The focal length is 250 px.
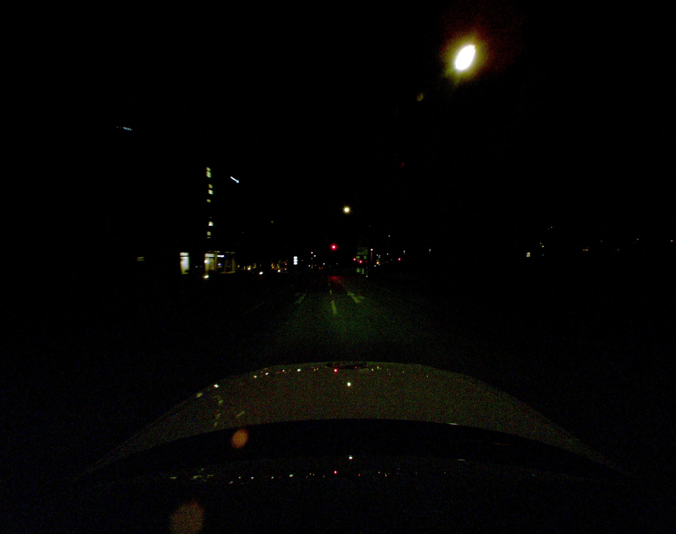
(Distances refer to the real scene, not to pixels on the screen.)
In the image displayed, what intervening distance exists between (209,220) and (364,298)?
1219cm

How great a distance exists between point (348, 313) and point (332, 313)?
48 cm

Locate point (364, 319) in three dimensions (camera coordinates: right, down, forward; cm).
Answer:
(61, 150, 721)

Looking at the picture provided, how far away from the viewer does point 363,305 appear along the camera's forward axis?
31.5ft

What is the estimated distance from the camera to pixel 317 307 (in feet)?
31.0

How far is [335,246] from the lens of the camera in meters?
58.0

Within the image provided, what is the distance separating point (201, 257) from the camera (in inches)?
1699

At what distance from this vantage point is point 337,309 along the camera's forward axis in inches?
349

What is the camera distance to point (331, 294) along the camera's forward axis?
13.3m

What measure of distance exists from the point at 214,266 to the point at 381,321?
4664 centimetres

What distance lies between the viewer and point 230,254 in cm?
5220

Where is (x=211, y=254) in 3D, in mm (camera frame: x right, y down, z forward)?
(-24114, -1972, 46646)

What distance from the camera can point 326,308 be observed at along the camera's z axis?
904 cm

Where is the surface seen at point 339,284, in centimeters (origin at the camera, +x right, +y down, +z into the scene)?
(-29, 153, 2061)

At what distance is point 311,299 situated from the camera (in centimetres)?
1159
